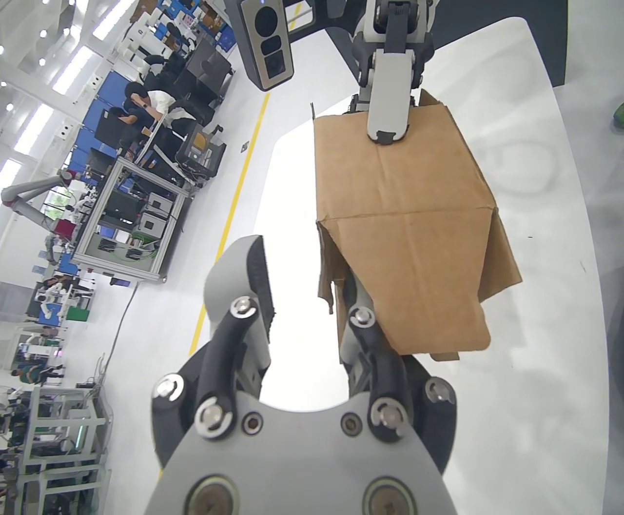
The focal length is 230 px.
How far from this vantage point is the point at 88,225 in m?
2.230

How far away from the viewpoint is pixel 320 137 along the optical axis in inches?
5.43

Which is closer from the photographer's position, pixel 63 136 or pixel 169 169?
pixel 169 169

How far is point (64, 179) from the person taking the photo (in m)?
2.335

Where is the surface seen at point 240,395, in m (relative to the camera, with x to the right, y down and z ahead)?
(-0.018, 0.038, 0.065)

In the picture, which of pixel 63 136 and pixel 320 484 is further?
pixel 63 136

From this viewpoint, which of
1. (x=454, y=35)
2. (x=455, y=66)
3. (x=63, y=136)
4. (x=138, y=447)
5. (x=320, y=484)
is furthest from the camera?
(x=63, y=136)

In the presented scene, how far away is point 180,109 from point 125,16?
4039 millimetres

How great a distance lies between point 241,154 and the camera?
2.465 meters

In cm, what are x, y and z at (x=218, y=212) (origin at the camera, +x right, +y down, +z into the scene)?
(-88.3, -48.9, 238.2)

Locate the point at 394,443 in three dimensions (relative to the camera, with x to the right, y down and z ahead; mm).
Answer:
(22, 45, 55)

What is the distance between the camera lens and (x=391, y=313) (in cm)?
8.9

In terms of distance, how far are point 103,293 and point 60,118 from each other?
144.26 inches

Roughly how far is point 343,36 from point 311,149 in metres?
0.618

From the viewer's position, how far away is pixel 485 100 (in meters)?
0.326

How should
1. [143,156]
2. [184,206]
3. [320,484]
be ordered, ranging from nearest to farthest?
[320,484], [143,156], [184,206]

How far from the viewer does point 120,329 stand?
10.686ft

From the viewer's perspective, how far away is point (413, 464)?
0.167 feet

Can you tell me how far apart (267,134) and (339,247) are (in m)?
2.475

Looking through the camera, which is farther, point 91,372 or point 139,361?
point 91,372

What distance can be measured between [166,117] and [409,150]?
3329mm

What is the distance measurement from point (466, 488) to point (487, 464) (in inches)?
1.33

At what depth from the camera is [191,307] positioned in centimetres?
209.5
